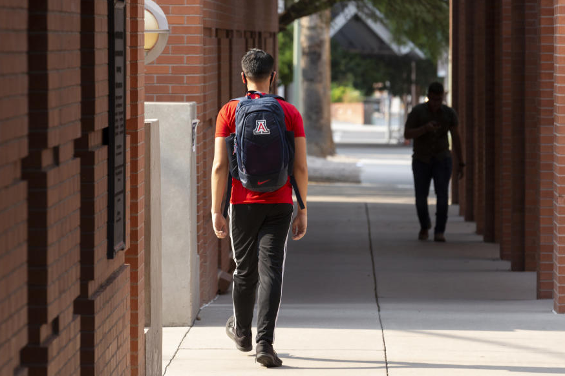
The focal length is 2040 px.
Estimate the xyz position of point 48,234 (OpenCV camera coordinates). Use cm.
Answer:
(-73, 15, 633)

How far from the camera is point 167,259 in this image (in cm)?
1333

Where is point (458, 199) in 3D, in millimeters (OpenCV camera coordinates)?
(2897, 197, 33649)

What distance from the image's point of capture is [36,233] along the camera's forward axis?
6.28 metres

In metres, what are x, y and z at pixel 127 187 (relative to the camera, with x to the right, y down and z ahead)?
(-0.69, 0.00, 9.03)

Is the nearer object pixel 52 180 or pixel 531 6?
pixel 52 180

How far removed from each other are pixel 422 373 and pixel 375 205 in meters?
22.5

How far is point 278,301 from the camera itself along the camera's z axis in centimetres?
1101

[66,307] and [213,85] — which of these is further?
[213,85]

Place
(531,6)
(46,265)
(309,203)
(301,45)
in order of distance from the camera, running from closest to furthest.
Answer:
(46,265) < (531,6) < (309,203) < (301,45)

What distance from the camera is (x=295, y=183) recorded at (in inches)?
424

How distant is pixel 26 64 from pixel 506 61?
1584 centimetres

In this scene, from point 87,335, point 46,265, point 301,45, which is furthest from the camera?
point 301,45

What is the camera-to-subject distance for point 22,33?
5704 millimetres

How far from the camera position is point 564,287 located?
13988mm

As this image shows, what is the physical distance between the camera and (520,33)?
19.1 meters

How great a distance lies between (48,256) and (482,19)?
67.2 ft

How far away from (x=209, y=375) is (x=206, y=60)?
4872mm

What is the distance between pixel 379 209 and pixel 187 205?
18898 millimetres

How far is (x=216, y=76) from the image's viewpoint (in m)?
17.1

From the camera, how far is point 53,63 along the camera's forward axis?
20.9ft

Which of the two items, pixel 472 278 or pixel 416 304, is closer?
pixel 416 304

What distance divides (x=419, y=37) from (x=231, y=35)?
23.6 m
